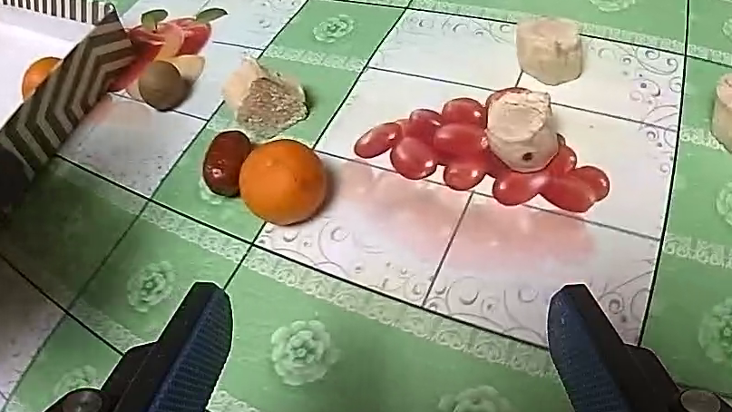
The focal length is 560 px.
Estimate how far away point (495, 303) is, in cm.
16.5
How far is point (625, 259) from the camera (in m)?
0.165
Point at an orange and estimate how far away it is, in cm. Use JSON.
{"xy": [283, 178], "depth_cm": 18.6}
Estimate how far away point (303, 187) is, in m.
0.187
